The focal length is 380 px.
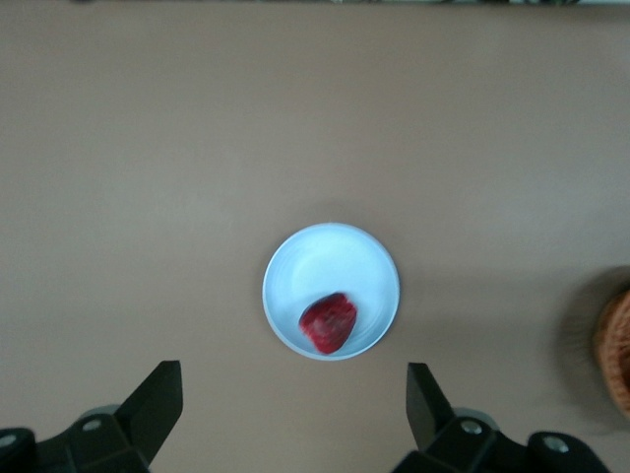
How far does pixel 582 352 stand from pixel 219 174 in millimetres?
615

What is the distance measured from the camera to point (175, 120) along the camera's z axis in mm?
595

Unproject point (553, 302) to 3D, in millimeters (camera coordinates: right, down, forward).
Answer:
(356, 92, 571)

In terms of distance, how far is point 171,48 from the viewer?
595 mm

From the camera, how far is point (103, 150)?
1.966 feet

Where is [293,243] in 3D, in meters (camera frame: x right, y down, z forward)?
(-0.036, 0.005, 0.569)

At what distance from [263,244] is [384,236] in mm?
186

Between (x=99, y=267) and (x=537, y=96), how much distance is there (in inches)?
28.66

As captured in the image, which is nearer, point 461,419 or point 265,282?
point 461,419

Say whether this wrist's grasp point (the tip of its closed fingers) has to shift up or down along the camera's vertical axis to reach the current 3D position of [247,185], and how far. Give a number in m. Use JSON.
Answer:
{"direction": "up", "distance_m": 0.147}

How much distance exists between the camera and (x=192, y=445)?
59.4cm

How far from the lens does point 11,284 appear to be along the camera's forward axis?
1.984ft

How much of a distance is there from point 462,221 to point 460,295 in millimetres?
112

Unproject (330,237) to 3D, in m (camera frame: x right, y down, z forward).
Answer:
(0.018, -0.004, 0.575)

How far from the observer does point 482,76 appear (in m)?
0.58

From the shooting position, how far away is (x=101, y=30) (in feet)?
1.97

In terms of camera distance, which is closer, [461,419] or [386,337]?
[461,419]

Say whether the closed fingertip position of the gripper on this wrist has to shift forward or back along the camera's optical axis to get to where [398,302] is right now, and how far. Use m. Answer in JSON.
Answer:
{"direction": "forward", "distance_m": 0.393}

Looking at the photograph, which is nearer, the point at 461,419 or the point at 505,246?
the point at 461,419

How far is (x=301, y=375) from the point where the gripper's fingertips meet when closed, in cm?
44.7

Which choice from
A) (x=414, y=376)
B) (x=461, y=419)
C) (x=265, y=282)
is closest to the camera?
(x=461, y=419)

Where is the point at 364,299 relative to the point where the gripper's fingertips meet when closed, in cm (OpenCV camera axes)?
(8.0, 2.6, 41.2)

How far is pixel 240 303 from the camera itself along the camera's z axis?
1.937 feet

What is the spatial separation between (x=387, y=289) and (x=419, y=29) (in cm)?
40.0

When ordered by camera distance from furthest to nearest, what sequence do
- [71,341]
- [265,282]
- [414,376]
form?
[71,341], [265,282], [414,376]

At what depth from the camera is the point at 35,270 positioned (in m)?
0.60

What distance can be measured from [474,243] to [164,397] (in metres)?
0.53
